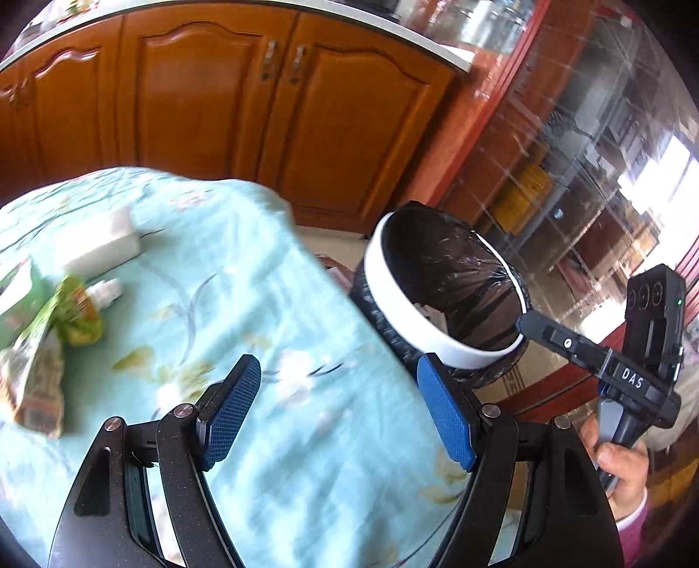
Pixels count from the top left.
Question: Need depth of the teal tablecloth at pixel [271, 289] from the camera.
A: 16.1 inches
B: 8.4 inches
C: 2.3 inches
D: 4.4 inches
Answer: B

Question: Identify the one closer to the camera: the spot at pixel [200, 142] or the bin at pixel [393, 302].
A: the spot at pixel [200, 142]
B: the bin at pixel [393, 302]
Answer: B

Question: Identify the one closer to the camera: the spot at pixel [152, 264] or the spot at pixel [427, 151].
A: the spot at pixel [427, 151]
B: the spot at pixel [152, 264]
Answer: B

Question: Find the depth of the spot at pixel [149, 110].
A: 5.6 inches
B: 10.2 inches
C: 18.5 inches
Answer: C

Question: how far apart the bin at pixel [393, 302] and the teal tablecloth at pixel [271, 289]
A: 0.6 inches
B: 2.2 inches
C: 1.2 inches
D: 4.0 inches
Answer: D

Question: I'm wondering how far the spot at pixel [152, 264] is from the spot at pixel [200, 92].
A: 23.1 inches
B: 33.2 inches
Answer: A

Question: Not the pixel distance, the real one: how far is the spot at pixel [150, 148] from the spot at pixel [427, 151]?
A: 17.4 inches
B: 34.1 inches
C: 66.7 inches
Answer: B

